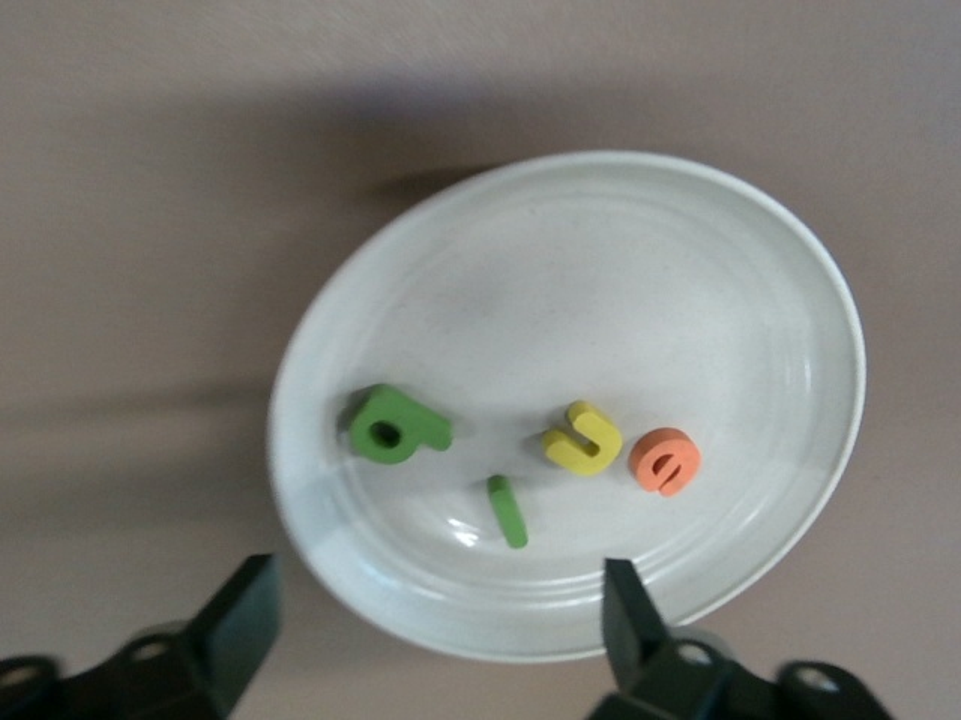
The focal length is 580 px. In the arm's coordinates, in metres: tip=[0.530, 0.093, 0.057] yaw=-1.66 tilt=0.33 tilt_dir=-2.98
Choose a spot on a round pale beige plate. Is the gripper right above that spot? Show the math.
Round pale beige plate: pixel (751, 269)
Spot straight below the gripper: (439, 461)
Error right in the picture ≈ 0.103 m
Error up in the picture ≈ 0.070 m
Picture right, in the arm's axes = (cos(yaw), sin(yaw)) = (cos(-1.66), sin(-1.66)) = (-0.089, -0.996)
Picture up, in the arm's axes = (-sin(yaw), cos(yaw)) = (0.996, -0.089)
Move = error right × picture right + error up × picture up = 0.103 × (-0.089, -0.996) + 0.070 × (0.996, -0.089) = (0.061, -0.109) m
New position = tip + move = (0.530, 0.093) + (0.061, -0.109) = (0.591, -0.016) m
Distance to move = √(0.061² + (-0.109)²) = 0.125 m
Lined up (within 0.02 m)? 0.125 ≥ 0.02, so no
